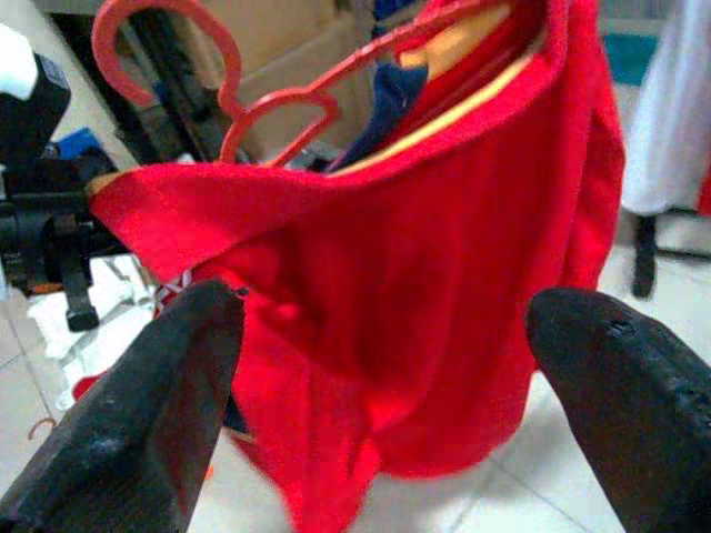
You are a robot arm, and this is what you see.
**Question:** please estimate depth for the spot at pixel x=210, y=333
Reply in plain English.
**Answer:** The depth is 0.082 meters.

**Question:** please estimate depth for the spot at pixel x=428, y=513
Reply in plain English.
**Answer:** The depth is 0.738 meters.

**Question:** please estimate depth for the spot at pixel x=197, y=466
Reply in plain English.
**Answer:** The depth is 0.074 meters.

